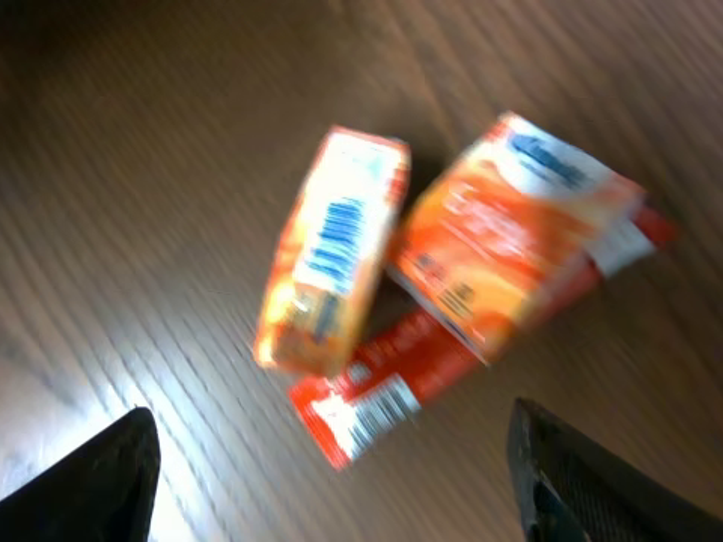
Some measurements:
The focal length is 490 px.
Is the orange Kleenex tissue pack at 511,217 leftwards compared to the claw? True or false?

false

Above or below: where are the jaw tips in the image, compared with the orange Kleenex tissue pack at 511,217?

below

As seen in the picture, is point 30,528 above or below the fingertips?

below

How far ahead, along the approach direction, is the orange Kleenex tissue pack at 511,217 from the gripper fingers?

8 cm

